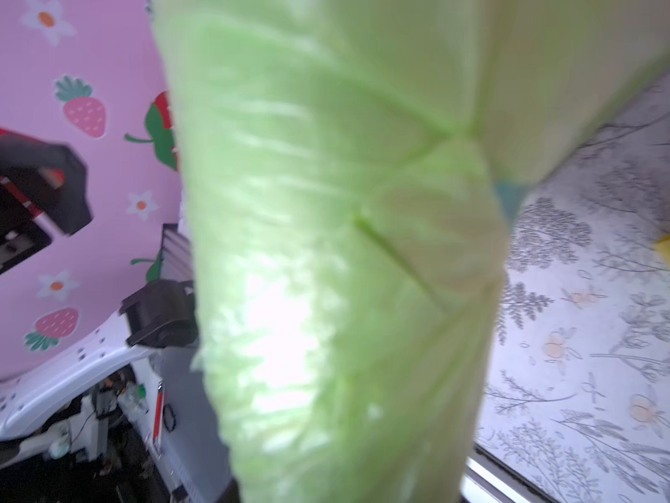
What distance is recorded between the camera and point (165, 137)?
0.63 meters

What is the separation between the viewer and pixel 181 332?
1.353ft

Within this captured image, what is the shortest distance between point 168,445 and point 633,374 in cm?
88.8

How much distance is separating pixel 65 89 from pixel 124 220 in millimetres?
239

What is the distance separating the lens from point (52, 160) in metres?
0.19

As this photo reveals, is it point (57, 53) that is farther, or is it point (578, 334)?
point (57, 53)

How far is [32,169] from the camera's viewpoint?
0.19 metres

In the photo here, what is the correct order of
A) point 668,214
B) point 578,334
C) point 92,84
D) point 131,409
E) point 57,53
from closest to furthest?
point 668,214 → point 578,334 → point 57,53 → point 92,84 → point 131,409

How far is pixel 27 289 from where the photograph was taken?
539mm

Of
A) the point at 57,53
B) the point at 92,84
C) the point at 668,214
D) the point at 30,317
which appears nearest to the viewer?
the point at 668,214

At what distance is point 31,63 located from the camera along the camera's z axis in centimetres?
45.7

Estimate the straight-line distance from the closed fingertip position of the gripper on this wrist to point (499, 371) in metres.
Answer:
0.22

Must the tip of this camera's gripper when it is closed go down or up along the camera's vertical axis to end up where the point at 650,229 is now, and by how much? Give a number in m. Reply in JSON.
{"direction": "up", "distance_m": 0.063}

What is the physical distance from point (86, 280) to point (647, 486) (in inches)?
33.86

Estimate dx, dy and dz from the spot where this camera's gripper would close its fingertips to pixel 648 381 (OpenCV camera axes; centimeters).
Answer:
(21.7, 3.5, 9.9)

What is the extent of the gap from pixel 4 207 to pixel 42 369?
307mm

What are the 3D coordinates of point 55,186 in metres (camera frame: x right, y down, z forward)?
(-0.194, -0.042, 0.196)

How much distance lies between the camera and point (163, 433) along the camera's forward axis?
28.73 inches

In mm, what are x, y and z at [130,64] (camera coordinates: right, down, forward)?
(-401, -341, 548)

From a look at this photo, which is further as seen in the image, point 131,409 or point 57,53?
point 131,409

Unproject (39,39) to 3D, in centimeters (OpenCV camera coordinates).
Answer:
(-48.1, -32.2, 45.7)

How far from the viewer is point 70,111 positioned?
1.666 feet

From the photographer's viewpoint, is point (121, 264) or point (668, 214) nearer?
point (668, 214)

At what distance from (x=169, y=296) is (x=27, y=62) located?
0.43m

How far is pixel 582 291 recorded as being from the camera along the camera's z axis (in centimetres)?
21.4

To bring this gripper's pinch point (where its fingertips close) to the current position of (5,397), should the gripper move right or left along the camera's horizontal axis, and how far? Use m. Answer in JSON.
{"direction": "left", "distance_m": 0.412}

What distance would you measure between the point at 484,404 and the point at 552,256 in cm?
13.8
